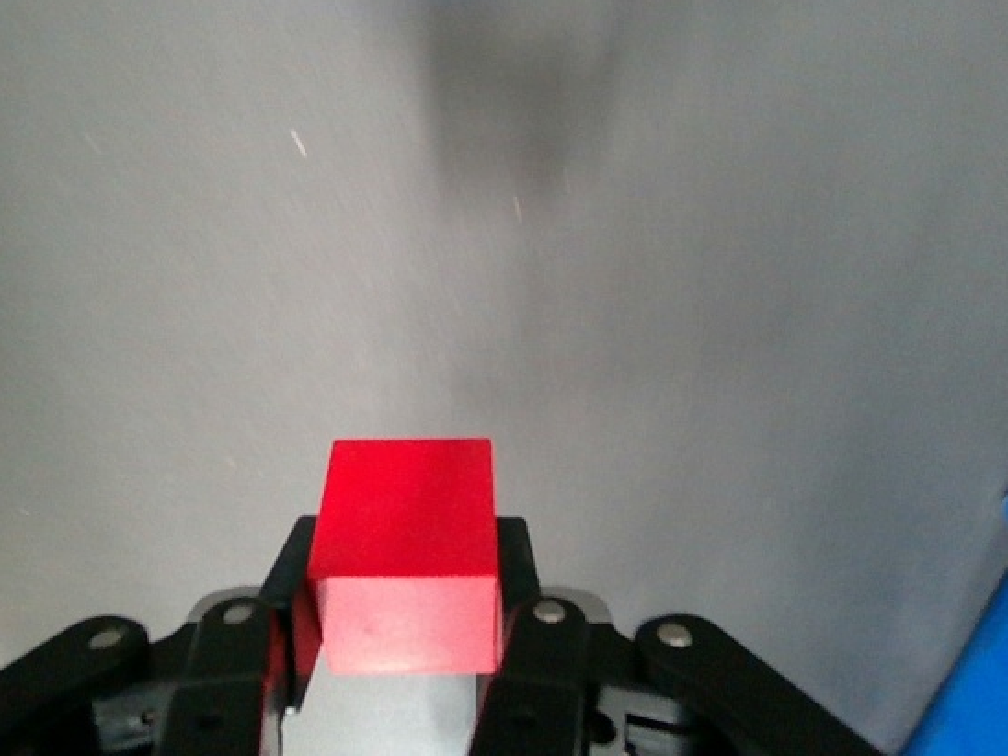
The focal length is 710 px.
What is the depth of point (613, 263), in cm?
22.6
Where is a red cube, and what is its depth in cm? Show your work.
Location: (403, 571)
Endpoints: (404, 440), (404, 672)
Size in pixels = 672 - 440 = 232 px
True size ≈ 4.4 cm
Distance from the camera = focal length × true size / size in pixels = 710 × 4.4 / 232 = 13.5 cm
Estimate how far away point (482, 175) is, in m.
0.211
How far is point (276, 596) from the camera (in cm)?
12.7
